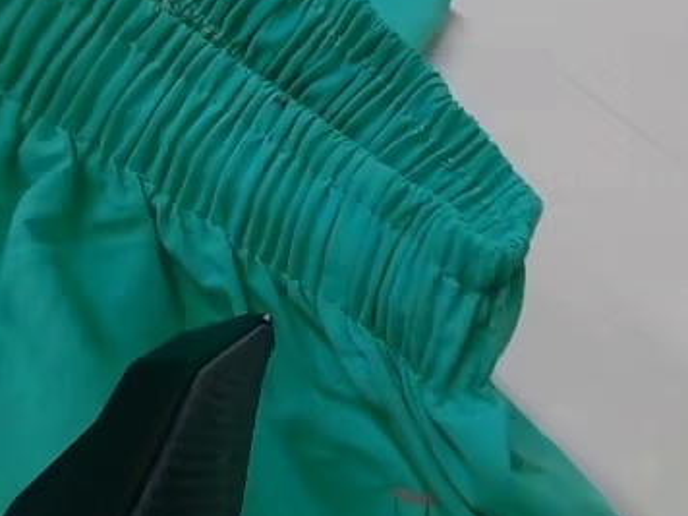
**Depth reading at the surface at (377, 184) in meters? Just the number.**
0.131

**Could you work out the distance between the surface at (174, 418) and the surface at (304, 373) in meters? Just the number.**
0.057

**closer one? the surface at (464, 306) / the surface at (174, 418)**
surface at (174, 418)

